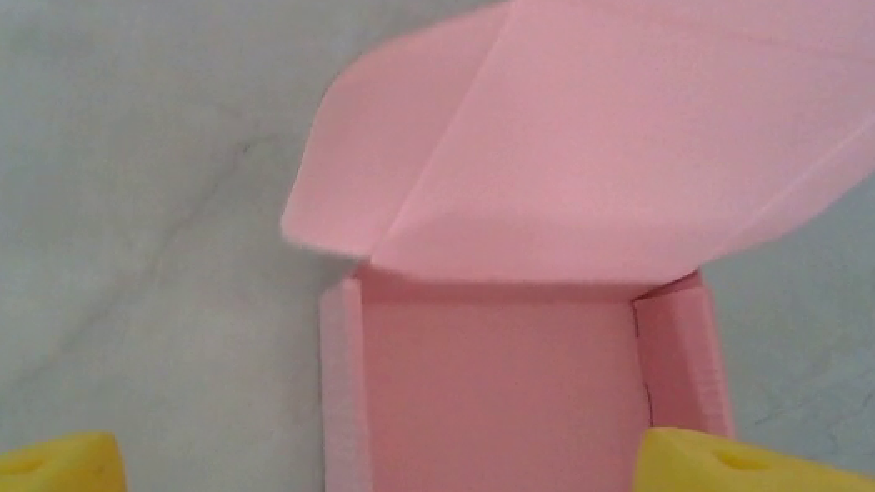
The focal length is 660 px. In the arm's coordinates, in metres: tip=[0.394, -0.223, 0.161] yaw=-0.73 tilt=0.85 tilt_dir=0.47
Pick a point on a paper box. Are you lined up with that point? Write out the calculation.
Paper box: at (535, 164)
Going straight down, the gripper lands at: (215, 450)
Error right in the picture ≈ 0.069 m
Error up in the picture ≈ 0.075 m
Picture right, in the arm's axes = (cos(yaw), sin(yaw)) = (cos(-0.73), sin(-0.73)) = (0.745, -0.667)
Picture up, in the arm's axes = (-sin(yaw), cos(yaw)) = (0.667, 0.745)
Move = error right × picture right + error up × picture up = 0.069 × (0.745, -0.667) + 0.075 × (0.667, 0.745) = (0.101, 0.010) m
New position = tip + move = (0.394, -0.223) + (0.101, 0.010) = (0.495, -0.213) m
Distance to move = √(0.101² + 0.010²) = 0.101 m
Lined up (within 0.02 m)? 0.101 ≥ 0.02, so no
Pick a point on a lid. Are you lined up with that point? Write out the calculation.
Lid: at (694, 72)
Going straight down, the gripper lands at: (215, 450)
Error right in the picture ≈ 0.094 m
Error up in the picture ≈ 0.091 m
Picture right, in the arm's axes = (cos(yaw), sin(yaw)) = (cos(-0.73), sin(-0.73)) = (0.745, -0.667)
Picture up, in the arm's axes = (-sin(yaw), cos(yaw)) = (0.667, 0.745)
Move = error right × picture right + error up × picture up = 0.094 × (0.745, -0.667) + 0.091 × (0.667, 0.745) = (0.131, 0.005) m
New position = tip + move = (0.394, -0.223) + (0.131, 0.005) = (0.525, -0.218) m
Distance to move = √(0.131² + 0.005²) = 0.131 m
Lined up (within 0.02 m)? 0.131 ≥ 0.02, so no
